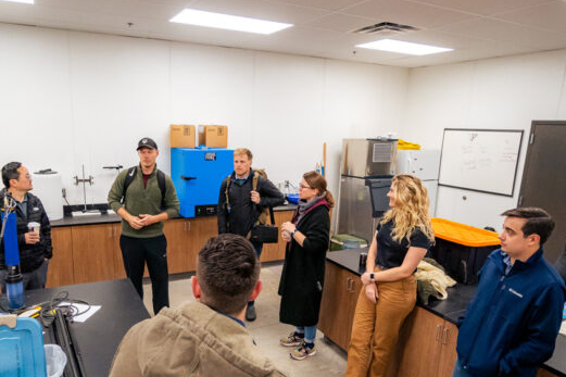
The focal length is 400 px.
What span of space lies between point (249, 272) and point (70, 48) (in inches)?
177

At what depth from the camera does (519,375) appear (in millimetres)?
1926

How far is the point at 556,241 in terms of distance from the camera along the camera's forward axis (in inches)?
197

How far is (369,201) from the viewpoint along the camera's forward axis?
591cm

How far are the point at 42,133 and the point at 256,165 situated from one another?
2.79m

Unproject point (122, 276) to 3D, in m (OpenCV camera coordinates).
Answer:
(-1.93, 1.06, 4.51)

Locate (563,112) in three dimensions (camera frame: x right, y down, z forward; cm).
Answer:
(326, -87, 505)

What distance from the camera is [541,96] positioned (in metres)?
5.25

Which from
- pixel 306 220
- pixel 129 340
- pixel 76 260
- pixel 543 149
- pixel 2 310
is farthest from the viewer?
pixel 543 149

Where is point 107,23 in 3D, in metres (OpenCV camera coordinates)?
(-1.87, -1.72, 4.13)

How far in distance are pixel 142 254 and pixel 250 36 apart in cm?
279

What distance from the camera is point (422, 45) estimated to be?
5.01 meters

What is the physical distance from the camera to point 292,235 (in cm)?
308

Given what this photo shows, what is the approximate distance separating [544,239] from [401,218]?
2.45 ft

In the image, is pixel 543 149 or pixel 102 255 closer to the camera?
pixel 102 255

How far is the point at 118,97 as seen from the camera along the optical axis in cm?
477

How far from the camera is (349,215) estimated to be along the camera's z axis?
6301 mm

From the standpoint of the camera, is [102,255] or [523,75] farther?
[523,75]

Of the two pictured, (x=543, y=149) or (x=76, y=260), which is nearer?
(x=76, y=260)

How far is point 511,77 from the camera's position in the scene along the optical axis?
556cm

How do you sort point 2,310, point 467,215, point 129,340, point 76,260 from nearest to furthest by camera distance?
point 129,340 → point 2,310 → point 76,260 → point 467,215

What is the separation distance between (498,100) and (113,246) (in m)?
5.33

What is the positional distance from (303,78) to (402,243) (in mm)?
4053
